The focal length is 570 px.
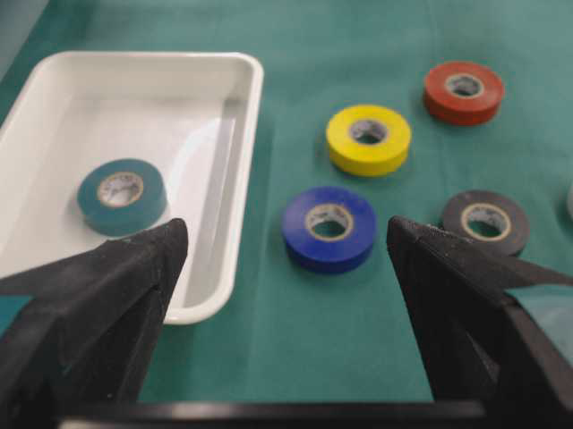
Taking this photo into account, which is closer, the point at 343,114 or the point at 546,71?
the point at 343,114

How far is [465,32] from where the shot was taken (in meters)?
0.632

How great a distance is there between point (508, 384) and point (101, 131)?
514 millimetres

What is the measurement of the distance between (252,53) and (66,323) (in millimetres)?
563

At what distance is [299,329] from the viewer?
412 millimetres

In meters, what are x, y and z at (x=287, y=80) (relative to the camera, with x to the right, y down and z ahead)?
(0.009, -0.134, 0.591)

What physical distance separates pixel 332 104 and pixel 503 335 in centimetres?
48.7

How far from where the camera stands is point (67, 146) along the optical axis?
541 mm

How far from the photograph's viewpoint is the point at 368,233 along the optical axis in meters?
0.441

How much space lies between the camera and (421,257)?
135mm

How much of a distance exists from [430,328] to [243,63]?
451 millimetres

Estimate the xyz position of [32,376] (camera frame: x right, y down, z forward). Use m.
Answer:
(-0.038, 0.026, 0.088)

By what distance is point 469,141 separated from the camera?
0.525m

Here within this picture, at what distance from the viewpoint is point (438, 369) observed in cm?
12.9

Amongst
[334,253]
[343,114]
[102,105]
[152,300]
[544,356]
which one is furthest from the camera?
[102,105]

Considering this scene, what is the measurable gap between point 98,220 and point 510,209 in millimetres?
328

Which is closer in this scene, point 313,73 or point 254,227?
point 254,227

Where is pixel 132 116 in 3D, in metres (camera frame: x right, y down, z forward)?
(-0.145, -0.093, 0.565)

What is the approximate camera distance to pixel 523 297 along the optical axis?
0.098 meters

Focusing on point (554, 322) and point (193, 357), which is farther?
point (193, 357)

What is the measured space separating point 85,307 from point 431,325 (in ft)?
0.261

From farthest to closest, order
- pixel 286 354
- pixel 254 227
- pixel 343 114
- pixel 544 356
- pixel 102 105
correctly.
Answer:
pixel 102 105 > pixel 343 114 > pixel 254 227 > pixel 286 354 > pixel 544 356

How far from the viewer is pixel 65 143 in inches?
21.39
